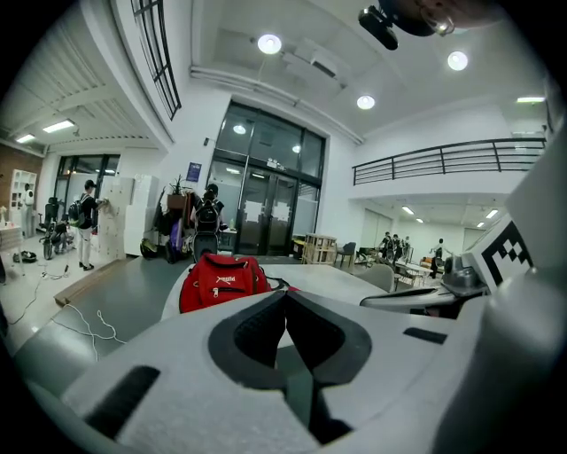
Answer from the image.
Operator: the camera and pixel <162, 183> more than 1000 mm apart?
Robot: yep
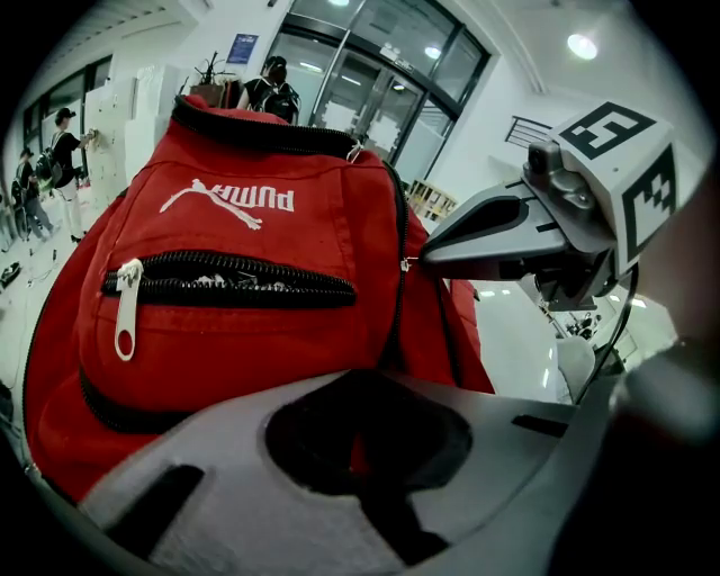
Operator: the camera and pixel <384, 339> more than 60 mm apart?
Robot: yep
